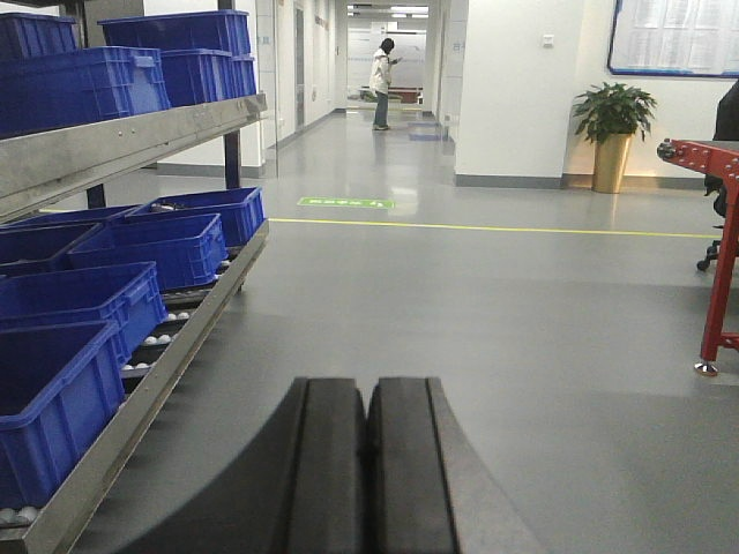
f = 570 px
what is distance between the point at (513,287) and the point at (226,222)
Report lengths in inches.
I get 56.3 inches.
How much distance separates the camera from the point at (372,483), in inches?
3.4 inches from the camera.
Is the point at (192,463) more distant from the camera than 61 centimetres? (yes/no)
yes
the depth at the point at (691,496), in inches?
About 55.9 inches from the camera.
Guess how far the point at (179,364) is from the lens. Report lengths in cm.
The depth is 136.8 centimetres.
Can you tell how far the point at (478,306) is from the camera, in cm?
It's about 254.3 centimetres away.
